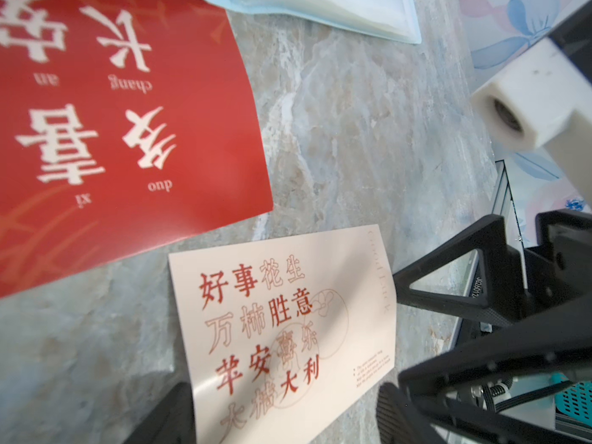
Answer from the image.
Depth of the surface at 398,344 from the viewer? I need it in inches. Roughly is fine. Use a full sentence.
Answer: From where the picture was taken, the surface at 398,344 is about 8 in away.
Which is the closer of the two, the surface at 457,424 or the surface at 320,55? Use a full sentence.
Answer: Of the surface at 457,424 and the surface at 320,55, nearest the camera position is the surface at 457,424.
Measure how far the surface at 576,311 and the surface at 167,42 are from each other. I need it in inches. Roughly is fine. Use a full sentence.
Answer: As the crow flies, the surface at 576,311 to the surface at 167,42 is 6 in.
Distance of the surface at 347,99 from the lens? I need it in inches. Roughly is fine. Use a full sentence.
Answer: The camera is separated from the surface at 347,99 by 7 in.
Say the depth of the surface at 167,42. I need it in inches. Roughly is fine. Use a full sentence.
Answer: The camera sees the surface at 167,42 at a depth of 4 in.
